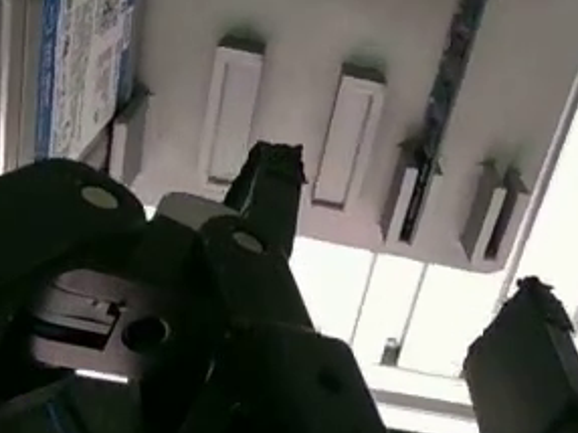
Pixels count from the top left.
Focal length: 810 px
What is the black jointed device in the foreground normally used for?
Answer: Grasping and holding objects
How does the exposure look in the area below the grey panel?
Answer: Very bright and overexposed
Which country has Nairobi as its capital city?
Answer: Nairobi is the capital of Kenya.
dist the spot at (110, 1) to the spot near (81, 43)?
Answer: 2.7cm
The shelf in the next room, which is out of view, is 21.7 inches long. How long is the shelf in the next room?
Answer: The shelf in the next room is 21.7 inches long.
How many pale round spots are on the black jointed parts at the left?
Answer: There are two pale round spots.
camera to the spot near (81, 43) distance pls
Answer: 22.7cm
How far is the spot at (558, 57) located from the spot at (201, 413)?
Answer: 24.7cm
